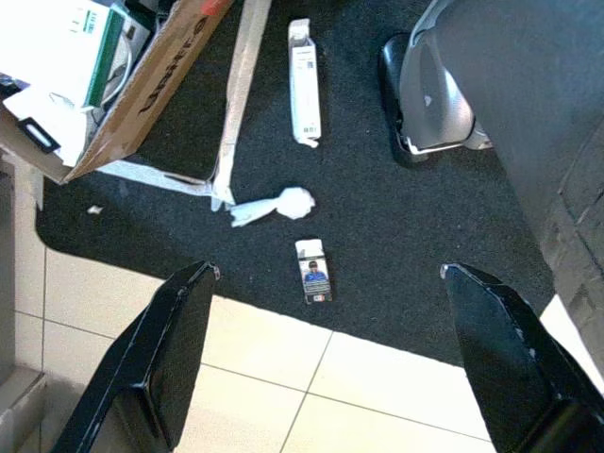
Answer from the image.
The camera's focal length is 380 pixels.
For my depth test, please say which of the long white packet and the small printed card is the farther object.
The small printed card
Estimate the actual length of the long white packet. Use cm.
17.5 cm
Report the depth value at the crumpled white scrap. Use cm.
62.1 cm
